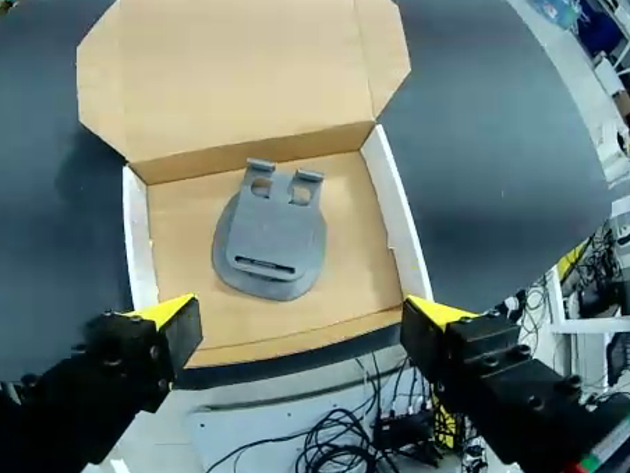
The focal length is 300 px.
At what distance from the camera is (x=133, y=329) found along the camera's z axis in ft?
0.226

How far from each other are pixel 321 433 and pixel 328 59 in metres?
0.964

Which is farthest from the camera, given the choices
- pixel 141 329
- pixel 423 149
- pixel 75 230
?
pixel 423 149

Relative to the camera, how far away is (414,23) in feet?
0.972

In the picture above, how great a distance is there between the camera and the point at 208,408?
2.744 feet

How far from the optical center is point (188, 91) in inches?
6.74

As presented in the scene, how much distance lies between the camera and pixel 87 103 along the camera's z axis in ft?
0.491

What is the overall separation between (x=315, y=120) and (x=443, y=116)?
0.522 feet

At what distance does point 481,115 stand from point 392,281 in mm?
222

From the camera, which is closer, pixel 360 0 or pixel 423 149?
pixel 360 0

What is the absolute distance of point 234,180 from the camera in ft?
0.731

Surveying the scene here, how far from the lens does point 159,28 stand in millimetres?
151

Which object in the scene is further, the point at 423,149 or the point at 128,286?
the point at 423,149

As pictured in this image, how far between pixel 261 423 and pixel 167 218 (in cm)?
82.7

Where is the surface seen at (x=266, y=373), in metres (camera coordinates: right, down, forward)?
(-0.035, 0.106, 0.207)

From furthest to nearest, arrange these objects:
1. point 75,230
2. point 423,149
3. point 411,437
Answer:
point 411,437 > point 423,149 > point 75,230

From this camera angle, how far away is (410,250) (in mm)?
199

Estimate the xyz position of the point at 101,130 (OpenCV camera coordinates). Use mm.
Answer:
(-153, -70, 160)

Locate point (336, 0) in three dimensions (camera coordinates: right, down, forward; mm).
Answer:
(19, -177, 171)

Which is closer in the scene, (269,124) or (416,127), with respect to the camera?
(269,124)

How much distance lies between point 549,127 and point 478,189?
21.0 centimetres

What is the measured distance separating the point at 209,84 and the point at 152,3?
3.47 inches

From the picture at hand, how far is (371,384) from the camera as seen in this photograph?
857 millimetres
